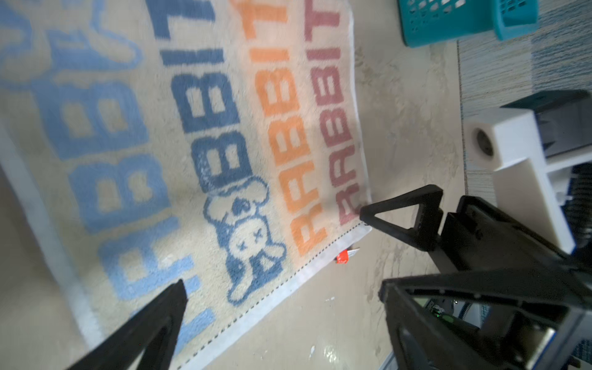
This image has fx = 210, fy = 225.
With the red tag seen at (342, 257) as the goal, is the required motion of the cloth seen at (182, 152) to the left or to the right in the image?
right
Someone wants to drag the teal basket seen at (434, 21) to the cloth seen at (182, 152). Do they drag it right or left in the picture?
left
Is the cloth seen at (182, 152) supposed to come closer to the camera or go farther from the camera to get to the red tag seen at (342, 257)?
farther
